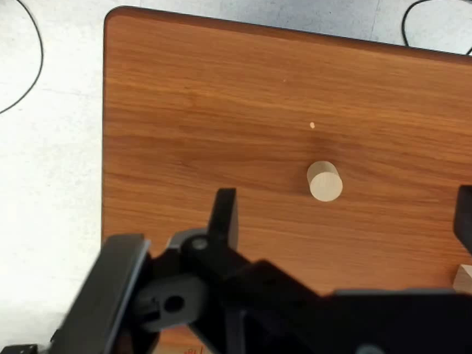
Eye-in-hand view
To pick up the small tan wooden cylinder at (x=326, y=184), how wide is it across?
2.9 cm
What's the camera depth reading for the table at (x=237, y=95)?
37.4 cm
